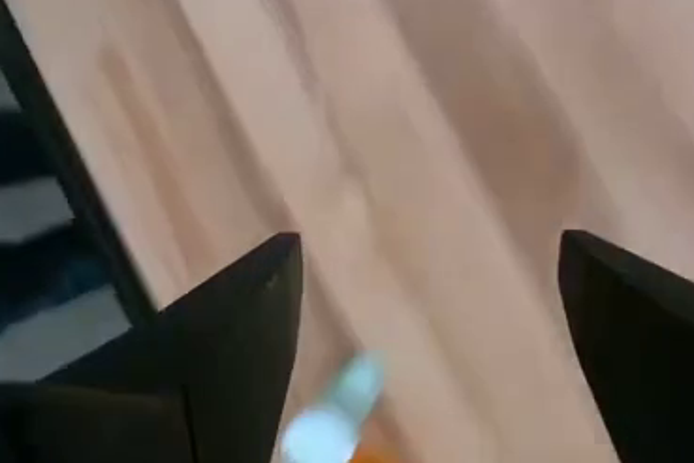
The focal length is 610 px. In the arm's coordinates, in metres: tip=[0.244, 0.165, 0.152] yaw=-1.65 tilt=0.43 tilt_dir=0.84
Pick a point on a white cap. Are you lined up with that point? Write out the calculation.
White cap: pixel (320, 439)
Going straight down, the gripper lands at: (535, 156)
Offset right in the picture ≈ -0.072 m
Offset up in the picture ≈ -0.109 m
Picture right, in the arm's axes = (cos(yaw), sin(yaw)) = (cos(-1.65), sin(-1.65)) = (-0.079, -0.997)
Picture up, in the arm's axes = (-sin(yaw), cos(yaw)) = (0.997, -0.079)
Move = offset right * picture right + offset up * picture up = -0.072 * (-0.079, -0.997) + (-0.109) * (0.997, -0.079) = (-0.103, 0.080) m
Target = tip + move = (0.244, 0.165) + (-0.103, 0.080) = (0.141, 0.245) m
Distance to move = sqrt((-0.103)^2 + 0.080^2) = 0.130 m
Lined up (within 0.02 m)? 0.130 >= 0.02, so no
